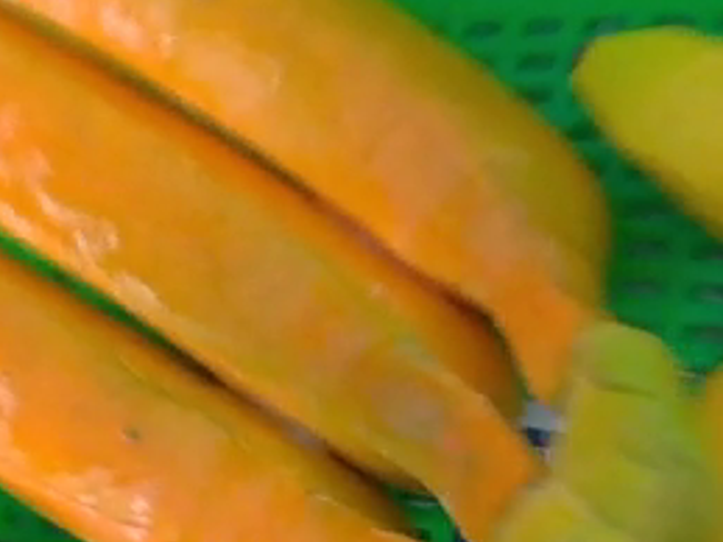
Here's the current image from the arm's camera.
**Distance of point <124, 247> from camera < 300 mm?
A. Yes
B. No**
A. Yes

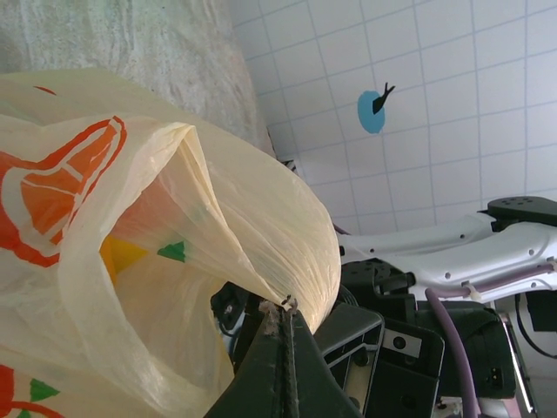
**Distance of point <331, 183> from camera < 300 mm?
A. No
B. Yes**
A. No

